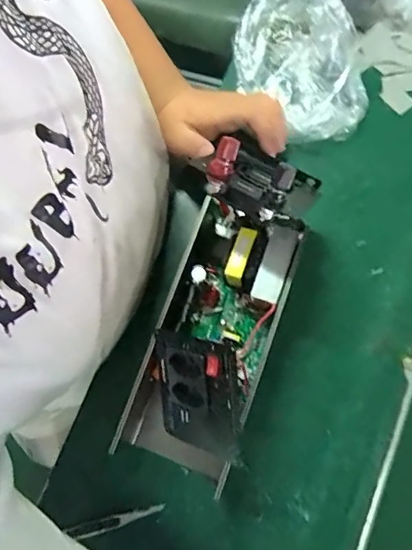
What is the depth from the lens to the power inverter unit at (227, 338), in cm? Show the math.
Edges: (274, 160), (172, 460)
Real span across the view ~ 27.2 cm
Span in pixels = sqrt((274 - 172)**2 + (460 - 160)**2) = 317 px
Focal length ~ 440 px
Distance from the camera = focal length * real span / span in pixels = 440 * 27.2 / 317 = 37.8 cm
